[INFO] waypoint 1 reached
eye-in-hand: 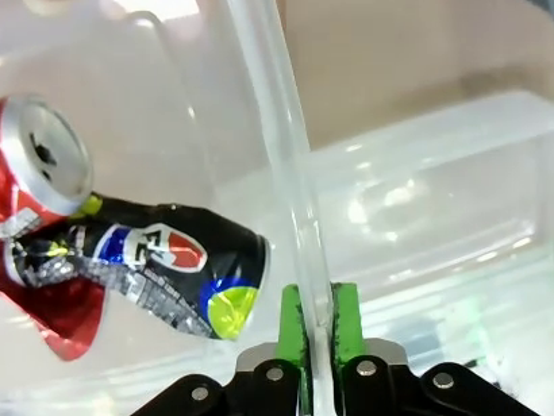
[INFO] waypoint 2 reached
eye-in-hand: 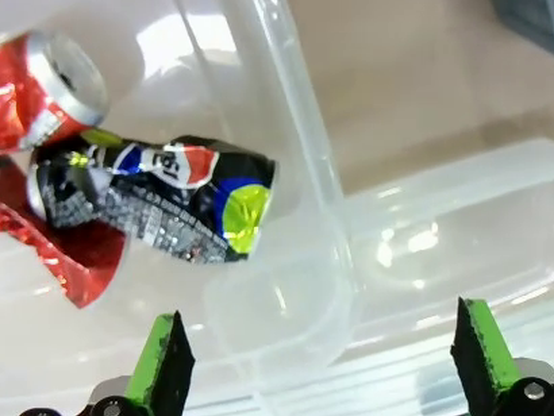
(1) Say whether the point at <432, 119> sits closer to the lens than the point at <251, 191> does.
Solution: No.
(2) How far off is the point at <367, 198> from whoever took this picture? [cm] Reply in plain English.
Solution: Approximately 39.2 cm.
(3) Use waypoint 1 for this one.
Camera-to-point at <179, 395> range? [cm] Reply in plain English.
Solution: Close to 10.3 cm.
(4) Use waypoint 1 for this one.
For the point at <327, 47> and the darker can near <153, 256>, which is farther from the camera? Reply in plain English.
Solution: Looks like the point at <327, 47>.
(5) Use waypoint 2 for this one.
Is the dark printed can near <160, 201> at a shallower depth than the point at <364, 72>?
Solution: Yes.
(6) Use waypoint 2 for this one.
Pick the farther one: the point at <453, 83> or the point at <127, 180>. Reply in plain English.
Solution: I think the point at <453, 83>.
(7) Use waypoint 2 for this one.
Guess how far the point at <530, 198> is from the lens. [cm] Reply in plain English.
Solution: 40.2 cm.
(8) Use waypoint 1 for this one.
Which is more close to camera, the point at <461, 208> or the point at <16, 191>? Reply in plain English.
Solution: It looks like the point at <16, 191> is nearer.
